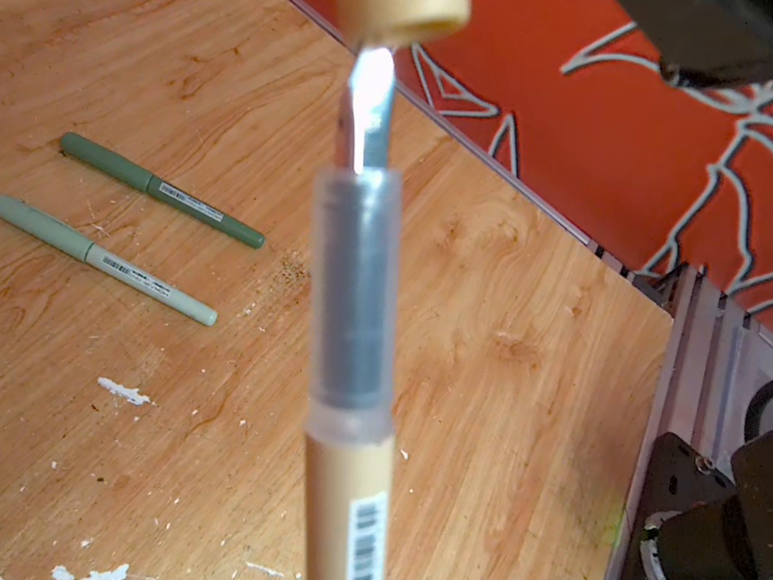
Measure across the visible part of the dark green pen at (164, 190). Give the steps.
True size ≈ 14.0 cm
Opposite edges: (61, 138), (264, 241)
Size in pixels = sqrt((264 - 61)^2 + (241 - 138)^2) = 228 px
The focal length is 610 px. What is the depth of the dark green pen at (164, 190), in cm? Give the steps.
Depth = focal length * true size / size in pixels = 610 * 14.0 / 228 = 37.5 cm
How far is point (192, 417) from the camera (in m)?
0.335
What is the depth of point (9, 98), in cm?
39.1
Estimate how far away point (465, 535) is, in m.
0.363
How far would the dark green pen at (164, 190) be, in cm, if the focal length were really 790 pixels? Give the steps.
Depth = focal length * true size / size in pixels = 790 * 14.0 / 228 = 48.5 cm
